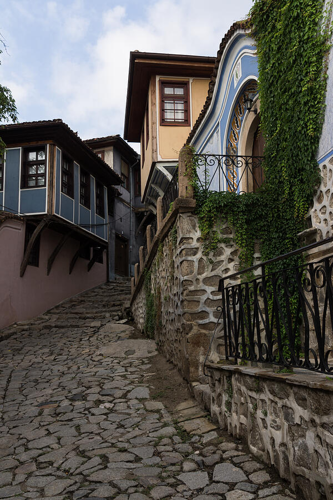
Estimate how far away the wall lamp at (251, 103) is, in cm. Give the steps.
Opposite edges: (246, 94), (255, 114)
Physical size ≈ 39.9 cm
Apparent size = sqrt((255 - 246)^2 + (114 - 94)^2) = 22 px
Focal length ≈ 410 px
Depth = focal length * physical size / apparent size = 410 * 39.9 / 22 = 743.6 cm
